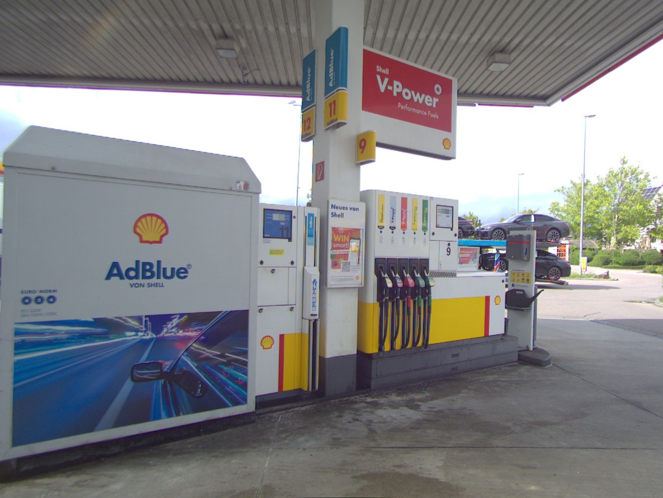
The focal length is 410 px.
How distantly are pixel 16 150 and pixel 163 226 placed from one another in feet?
3.29

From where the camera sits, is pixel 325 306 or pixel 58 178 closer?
pixel 58 178

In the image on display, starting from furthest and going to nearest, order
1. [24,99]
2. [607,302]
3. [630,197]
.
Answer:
1. [630,197]
2. [607,302]
3. [24,99]

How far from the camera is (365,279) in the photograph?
174 inches

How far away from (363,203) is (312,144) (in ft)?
2.73

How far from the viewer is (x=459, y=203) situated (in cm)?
502

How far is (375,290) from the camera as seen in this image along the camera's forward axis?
443 cm

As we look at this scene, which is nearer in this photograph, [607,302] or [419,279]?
[419,279]

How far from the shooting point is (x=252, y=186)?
11.8 ft

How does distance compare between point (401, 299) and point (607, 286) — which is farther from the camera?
point (607, 286)

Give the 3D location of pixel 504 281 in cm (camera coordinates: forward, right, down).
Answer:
(630, 272, 49)

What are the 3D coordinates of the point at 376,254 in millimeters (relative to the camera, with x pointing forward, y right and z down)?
(4448, 494, 57)

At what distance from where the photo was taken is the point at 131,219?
3084 mm

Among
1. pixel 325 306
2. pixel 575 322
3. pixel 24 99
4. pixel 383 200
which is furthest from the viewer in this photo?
pixel 575 322

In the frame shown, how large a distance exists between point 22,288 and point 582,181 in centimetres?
8226

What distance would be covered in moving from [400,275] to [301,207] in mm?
1377

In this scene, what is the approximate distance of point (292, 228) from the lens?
400 cm

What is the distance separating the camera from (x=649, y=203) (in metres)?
59.1

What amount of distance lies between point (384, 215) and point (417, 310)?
1165 mm

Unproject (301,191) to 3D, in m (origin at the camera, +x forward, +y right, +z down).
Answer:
(3.95, -0.28, -0.53)

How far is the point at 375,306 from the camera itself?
444 cm

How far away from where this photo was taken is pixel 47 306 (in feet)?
9.38

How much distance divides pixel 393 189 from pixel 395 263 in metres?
0.79
